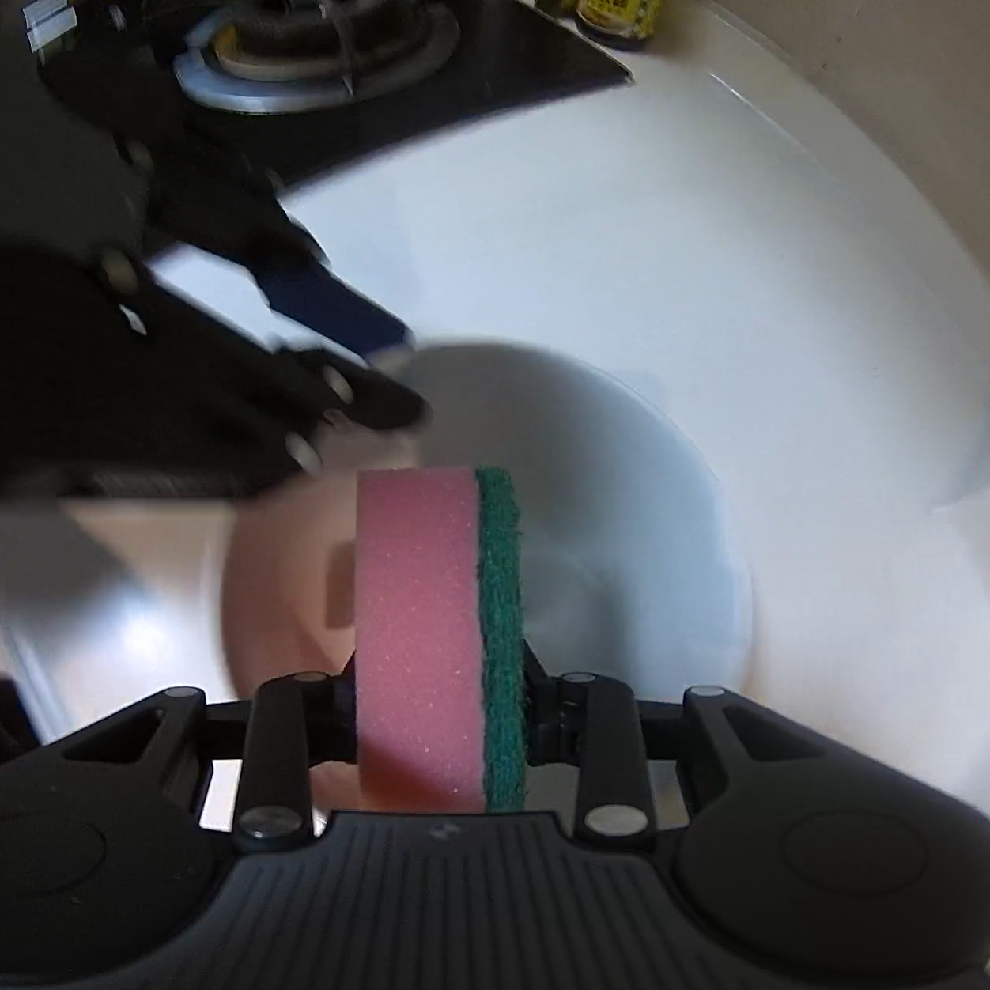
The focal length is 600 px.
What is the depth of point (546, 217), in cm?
28.7
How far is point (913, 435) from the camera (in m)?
0.274
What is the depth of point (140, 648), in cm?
21.1
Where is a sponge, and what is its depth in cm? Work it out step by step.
Pixel: (436, 533)
Edges: (356, 642), (521, 638)
Apparent span = sqrt((521 - 356)**2 + (642 - 638)**2) = 165 px
True span ~ 2.7 cm
Depth = focal length * true span / apparent span = 600 * 2.7 / 165 = 9.8 cm
